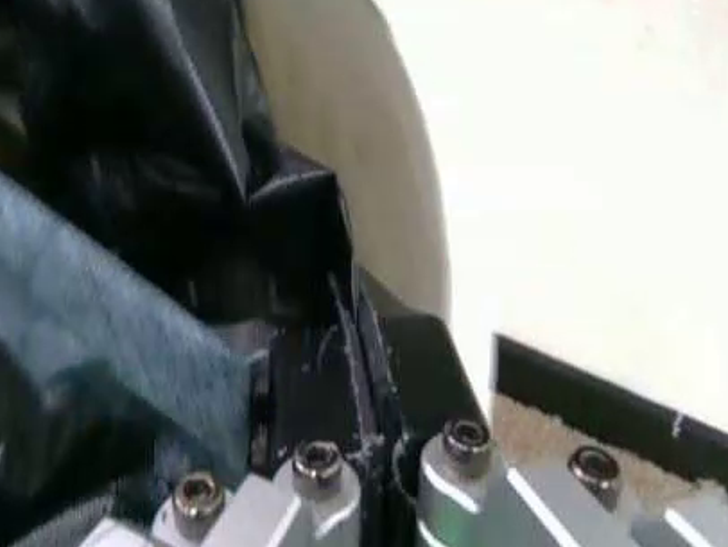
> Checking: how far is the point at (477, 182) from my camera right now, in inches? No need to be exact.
19 in
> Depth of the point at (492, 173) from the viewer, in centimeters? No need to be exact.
48 cm
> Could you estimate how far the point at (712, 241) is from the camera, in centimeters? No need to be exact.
44 cm
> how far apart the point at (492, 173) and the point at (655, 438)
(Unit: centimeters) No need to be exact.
24 cm
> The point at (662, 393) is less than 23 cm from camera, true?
nope
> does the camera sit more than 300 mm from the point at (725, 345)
yep
